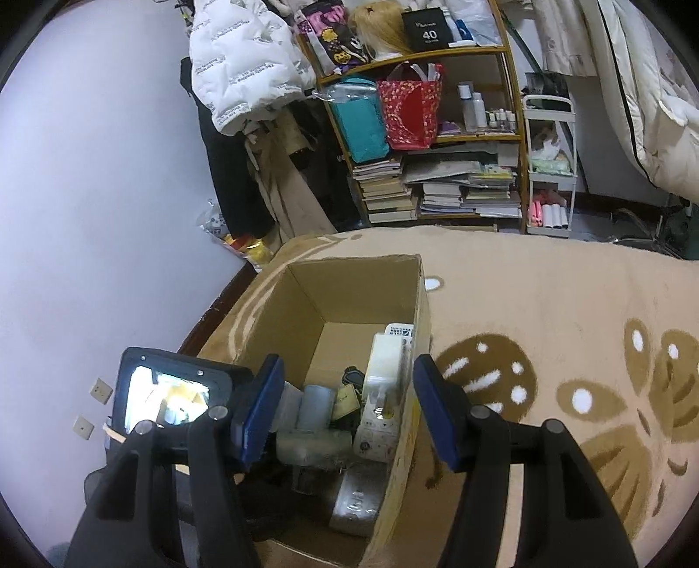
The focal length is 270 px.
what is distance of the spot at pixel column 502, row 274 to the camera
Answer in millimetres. ~327 mm
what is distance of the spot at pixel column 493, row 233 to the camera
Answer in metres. ~0.400 m
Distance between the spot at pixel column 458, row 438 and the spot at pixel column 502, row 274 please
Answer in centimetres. ~32.5 cm
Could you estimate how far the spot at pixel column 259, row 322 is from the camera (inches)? ~9.5 in
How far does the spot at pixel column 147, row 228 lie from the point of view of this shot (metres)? ~0.850 m
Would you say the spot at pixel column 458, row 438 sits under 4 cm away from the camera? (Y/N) N
